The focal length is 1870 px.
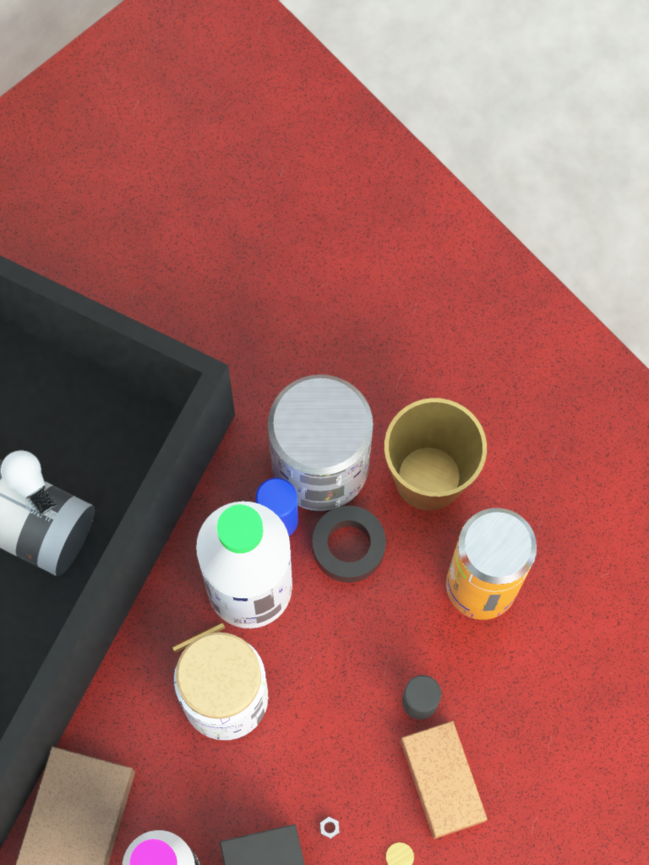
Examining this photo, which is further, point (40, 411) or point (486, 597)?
point (40, 411)

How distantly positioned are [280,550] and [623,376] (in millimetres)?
342

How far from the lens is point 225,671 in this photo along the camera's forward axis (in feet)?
4.146

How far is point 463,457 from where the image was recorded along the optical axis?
54.85 inches

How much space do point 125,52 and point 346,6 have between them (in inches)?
37.98

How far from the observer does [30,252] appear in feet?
4.816

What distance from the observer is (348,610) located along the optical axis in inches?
54.60

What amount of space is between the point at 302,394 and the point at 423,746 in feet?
0.872

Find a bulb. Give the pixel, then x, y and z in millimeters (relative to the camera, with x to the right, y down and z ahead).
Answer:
(27, 480), at (-211, 34, 1326)

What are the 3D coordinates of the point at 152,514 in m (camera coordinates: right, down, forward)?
(-0.120, 0.057, 1.304)

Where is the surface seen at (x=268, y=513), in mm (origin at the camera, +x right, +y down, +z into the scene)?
(-38, 55, 1266)

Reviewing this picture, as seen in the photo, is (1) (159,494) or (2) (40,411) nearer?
(1) (159,494)

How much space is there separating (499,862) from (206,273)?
0.500 metres

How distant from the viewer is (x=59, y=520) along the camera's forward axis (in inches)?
52.88

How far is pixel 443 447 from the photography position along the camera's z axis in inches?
55.61

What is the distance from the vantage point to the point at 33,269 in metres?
1.464

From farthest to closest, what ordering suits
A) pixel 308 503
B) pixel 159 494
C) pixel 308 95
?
pixel 308 95, pixel 308 503, pixel 159 494

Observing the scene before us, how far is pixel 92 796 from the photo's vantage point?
4.330ft
